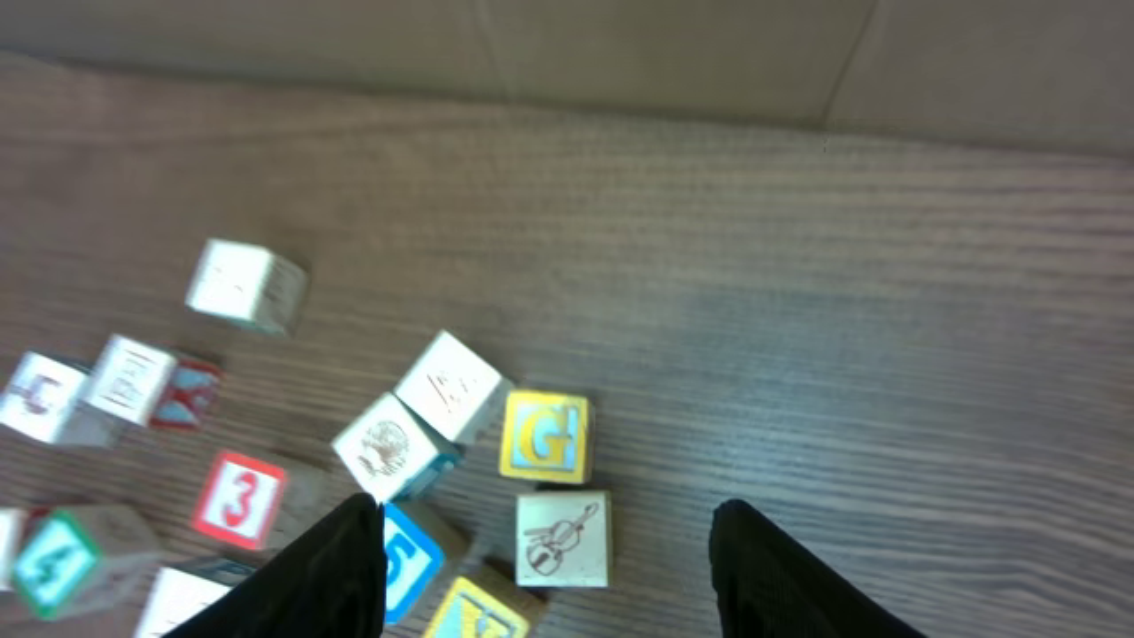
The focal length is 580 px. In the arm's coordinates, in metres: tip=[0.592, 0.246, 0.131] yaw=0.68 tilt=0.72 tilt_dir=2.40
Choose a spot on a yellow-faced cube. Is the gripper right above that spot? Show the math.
Yellow-faced cube: pixel (550, 436)
Spot straight below the gripper: (601, 504)
Gap right in the picture: about -0.017 m
Gap up in the picture: about 0.022 m
Picture right, in the arm's axes = (cos(yaw), sin(yaw)) = (cos(0.68), sin(0.68)) = (0.778, 0.629)
Picture up, in the arm's axes = (-sin(yaw), cos(yaw)) = (-0.629, 0.778)
Move = gap right * picture right + gap up * picture up = -0.017 * (0.778, 0.629) + 0.022 * (-0.629, 0.778) = (-0.027, 0.006) m
Goal = tip + move = (0.592, 0.246) + (-0.027, 0.006) = (0.565, 0.252) m
Length of the move = sqrt((-0.027)^2 + 0.006^2) = 0.028 m
Lined up (within 0.02 m)? 0.028 >= 0.02, so no
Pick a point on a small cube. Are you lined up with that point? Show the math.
Small cube: pixel (450, 389)
Spot straight below the gripper: (601, 504)
Gap right in the picture: about -0.055 m
Gap up in the picture: about 0.040 m
Picture right, in the arm's axes = (cos(yaw), sin(yaw)) = (cos(0.68), sin(0.68)) = (0.778, 0.629)
Picture up, in the arm's axes = (-sin(yaw), cos(yaw)) = (-0.629, 0.778)
Move = gap right * picture right + gap up * picture up = -0.055 * (0.778, 0.629) + 0.040 * (-0.629, 0.778) = (-0.068, -0.003) m
Goal = tip + move = (0.592, 0.246) + (-0.068, -0.003) = (0.524, 0.243) m
Length of the move = sqrt((-0.068)^2 + (-0.003)^2) = 0.068 m
Lined up (within 0.02 m)? 0.068 >= 0.02, so no
